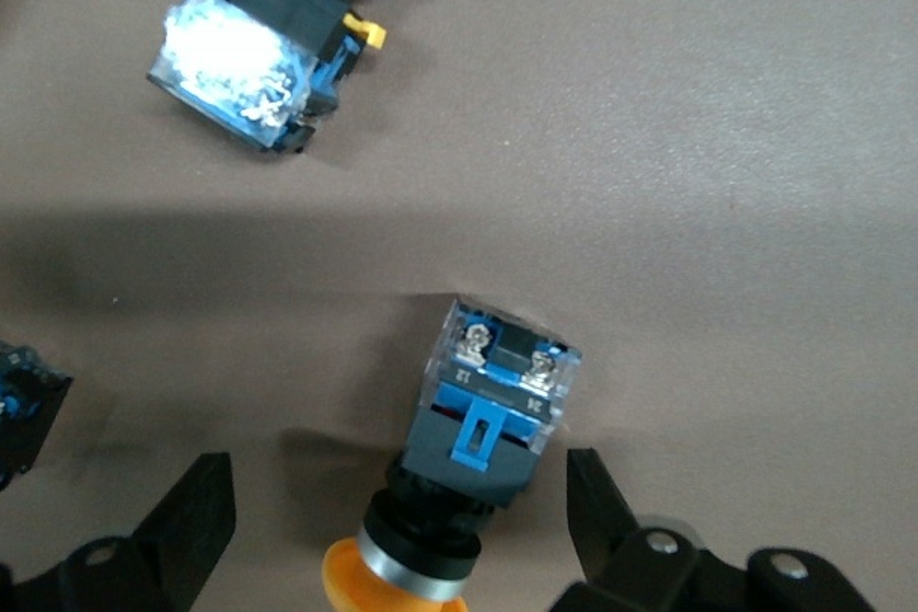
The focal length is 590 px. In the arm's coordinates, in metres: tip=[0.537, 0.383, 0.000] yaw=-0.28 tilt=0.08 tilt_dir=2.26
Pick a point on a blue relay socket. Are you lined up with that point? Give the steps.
Blue relay socket: at (501, 374)
Where the gripper would land: (400, 465)
Offset right in the image ≈ 0.026 m
Offset up in the image ≈ 0.035 m
Image right, in the arm's axes = (cos(yaw), sin(yaw)) = (cos(-0.28), sin(-0.28)) = (0.961, -0.276)
Image up, in the arm's axes = (-sin(yaw), cos(yaw)) = (0.276, 0.961)
Move = offset right × image right + offset up × image up = 0.026 × (0.961, -0.276) + 0.035 × (0.276, 0.961) = (0.035, 0.026) m
New position = tip + move = (0.537, 0.383) + (0.035, 0.026) = (0.572, 0.409) m
Length of the move = √(0.035² + 0.026²) = 0.044 m
Lined up (within 0.02 m)? 0.044 ≥ 0.02, so no
